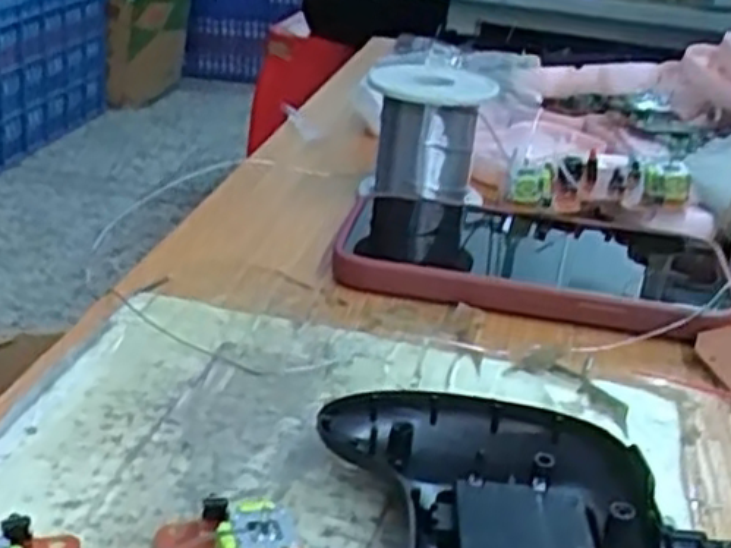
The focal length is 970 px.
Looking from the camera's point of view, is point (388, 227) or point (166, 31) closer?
point (388, 227)

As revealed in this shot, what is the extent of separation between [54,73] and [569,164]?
7.686 ft

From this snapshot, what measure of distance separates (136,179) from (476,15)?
1335 millimetres

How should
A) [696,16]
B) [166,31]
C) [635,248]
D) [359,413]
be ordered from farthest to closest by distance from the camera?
[166,31] > [696,16] > [635,248] > [359,413]

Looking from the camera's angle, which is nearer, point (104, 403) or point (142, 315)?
point (104, 403)

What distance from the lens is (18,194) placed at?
2305 millimetres

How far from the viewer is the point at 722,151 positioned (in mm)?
536

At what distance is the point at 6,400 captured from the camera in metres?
0.312

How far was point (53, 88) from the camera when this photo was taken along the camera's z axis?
2.586 m

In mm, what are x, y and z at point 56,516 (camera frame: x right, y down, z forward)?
(-83, 65, 260)

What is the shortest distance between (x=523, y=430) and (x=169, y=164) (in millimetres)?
2344

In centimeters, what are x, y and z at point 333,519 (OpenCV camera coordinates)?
(-0.9, 6.9, 27.1)

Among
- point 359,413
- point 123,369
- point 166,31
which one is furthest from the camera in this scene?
point 166,31

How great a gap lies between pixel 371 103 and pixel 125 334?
278mm

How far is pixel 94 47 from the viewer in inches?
104.65

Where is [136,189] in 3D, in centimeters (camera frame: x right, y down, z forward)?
(-56.4, -20.8, 239.3)

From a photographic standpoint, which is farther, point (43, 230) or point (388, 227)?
point (43, 230)

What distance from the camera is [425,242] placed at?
492 millimetres

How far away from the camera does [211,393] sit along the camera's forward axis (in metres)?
0.321

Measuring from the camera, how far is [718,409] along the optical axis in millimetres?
343

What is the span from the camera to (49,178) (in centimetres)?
240.3

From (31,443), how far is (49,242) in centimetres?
193.9

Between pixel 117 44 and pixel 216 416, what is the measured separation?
2.664 metres
